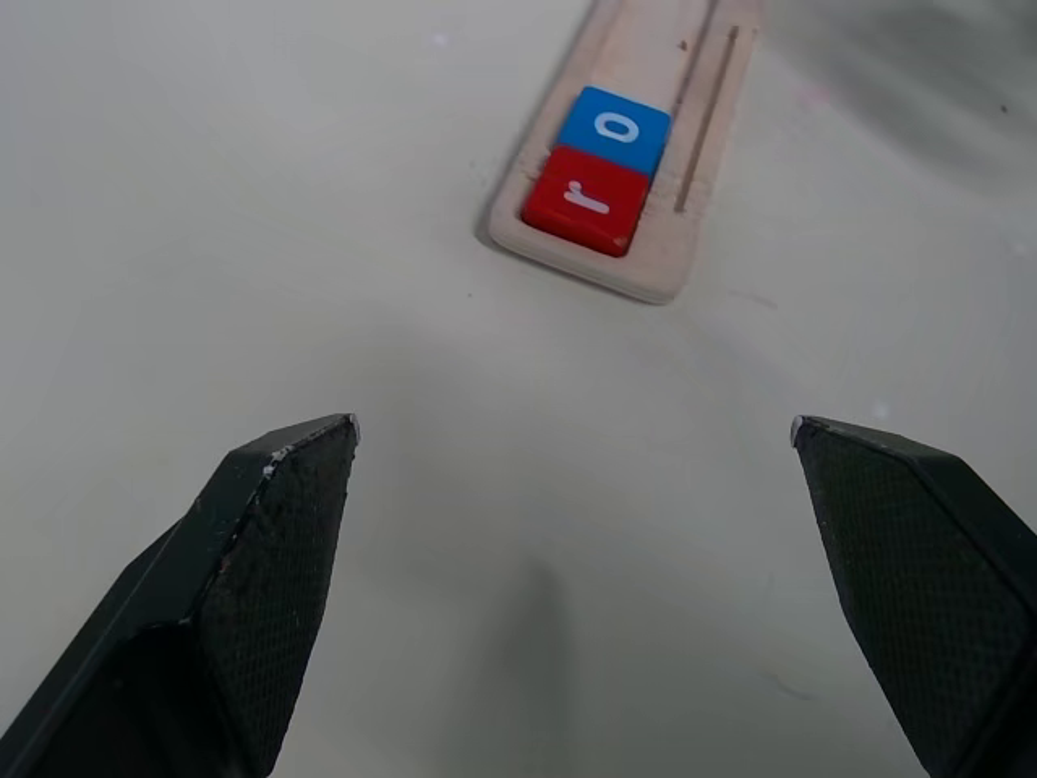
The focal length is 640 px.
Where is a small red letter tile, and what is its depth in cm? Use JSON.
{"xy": [585, 201], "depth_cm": 18.7}
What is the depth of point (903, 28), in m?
0.26
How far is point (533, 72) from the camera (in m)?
0.22
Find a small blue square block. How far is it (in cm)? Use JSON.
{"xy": [613, 128], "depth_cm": 20.1}
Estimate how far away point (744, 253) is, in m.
0.19
